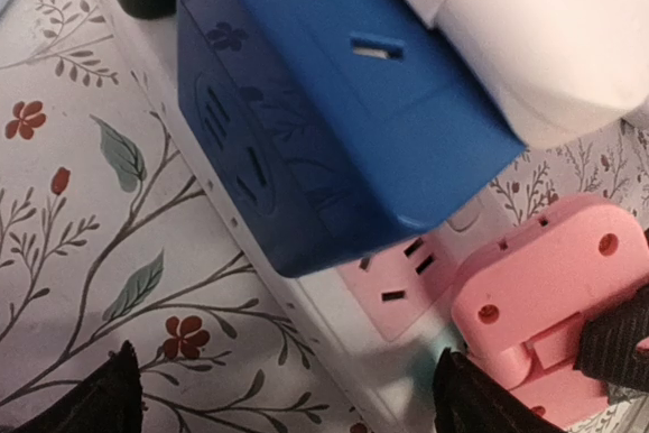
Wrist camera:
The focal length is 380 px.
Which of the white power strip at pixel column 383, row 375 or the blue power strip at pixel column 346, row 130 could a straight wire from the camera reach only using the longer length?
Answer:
the white power strip
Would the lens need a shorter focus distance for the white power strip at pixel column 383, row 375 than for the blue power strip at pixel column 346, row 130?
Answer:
no
